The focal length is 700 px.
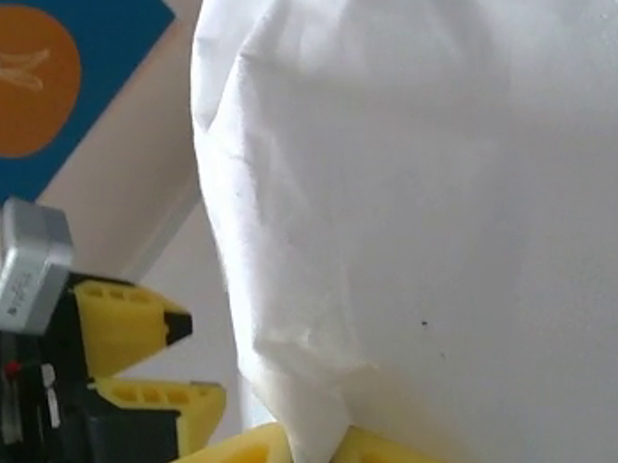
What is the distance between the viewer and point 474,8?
0.381 ft

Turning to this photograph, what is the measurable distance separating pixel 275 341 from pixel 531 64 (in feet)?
0.228

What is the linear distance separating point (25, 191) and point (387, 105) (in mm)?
756

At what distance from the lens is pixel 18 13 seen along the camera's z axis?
2.325 ft

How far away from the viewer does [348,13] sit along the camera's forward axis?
0.102m

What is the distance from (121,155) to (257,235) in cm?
80.9

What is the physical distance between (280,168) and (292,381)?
0.027 metres

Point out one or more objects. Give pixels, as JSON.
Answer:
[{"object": "white paper napkin", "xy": [487, 189]}]

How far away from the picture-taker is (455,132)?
0.114 m

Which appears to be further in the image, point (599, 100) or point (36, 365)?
point (36, 365)

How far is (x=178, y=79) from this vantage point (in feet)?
2.895

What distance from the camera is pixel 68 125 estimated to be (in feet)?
2.604

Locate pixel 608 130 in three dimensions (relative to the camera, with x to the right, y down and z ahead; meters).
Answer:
(0.055, -0.019, 0.128)

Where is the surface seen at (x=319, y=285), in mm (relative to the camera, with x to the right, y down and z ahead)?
(1, 7, 93)

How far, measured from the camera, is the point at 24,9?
0.712 meters

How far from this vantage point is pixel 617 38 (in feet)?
0.411

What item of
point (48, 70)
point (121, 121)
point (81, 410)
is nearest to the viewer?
point (81, 410)

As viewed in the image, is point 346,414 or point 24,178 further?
point 24,178
